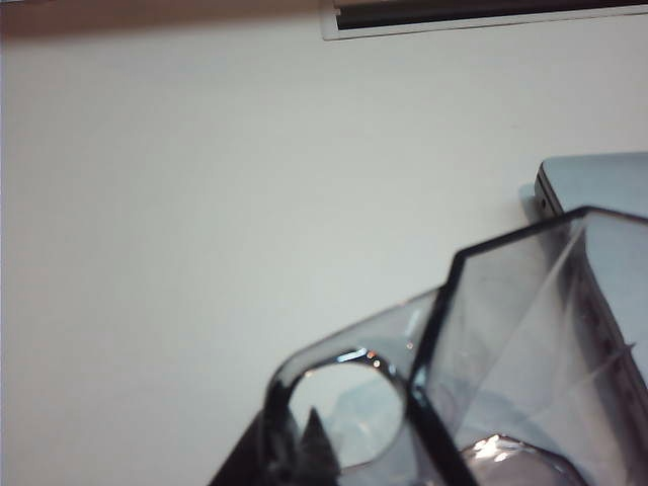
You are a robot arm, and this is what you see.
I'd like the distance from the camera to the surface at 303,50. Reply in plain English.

That's 37.5cm.

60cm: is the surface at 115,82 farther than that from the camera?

no

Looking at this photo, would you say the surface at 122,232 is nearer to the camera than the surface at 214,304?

no

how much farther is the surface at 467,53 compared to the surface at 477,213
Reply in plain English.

11.2cm.

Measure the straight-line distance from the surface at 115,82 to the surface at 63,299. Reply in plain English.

Around 21.1cm, point to point.

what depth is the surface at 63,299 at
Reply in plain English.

Roughly 22.2cm.

